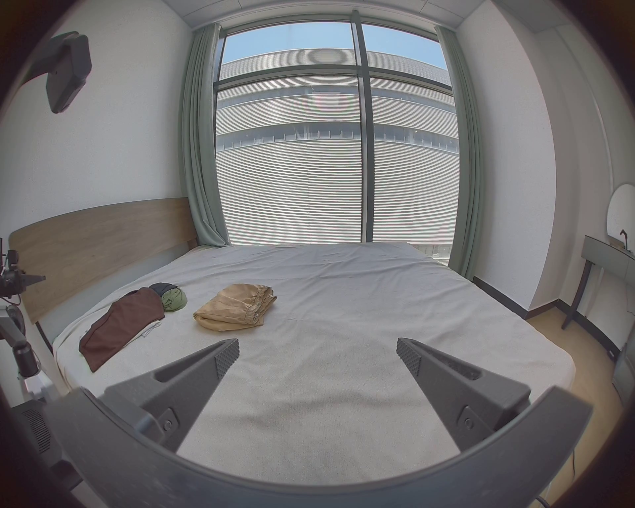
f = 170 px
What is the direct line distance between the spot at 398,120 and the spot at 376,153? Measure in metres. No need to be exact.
0.4

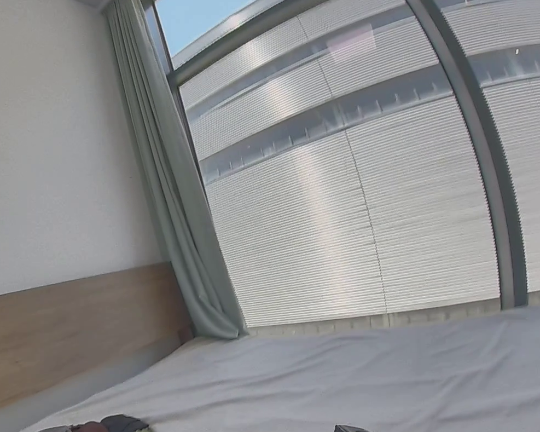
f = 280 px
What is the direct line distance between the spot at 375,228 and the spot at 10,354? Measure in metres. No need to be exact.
1.6

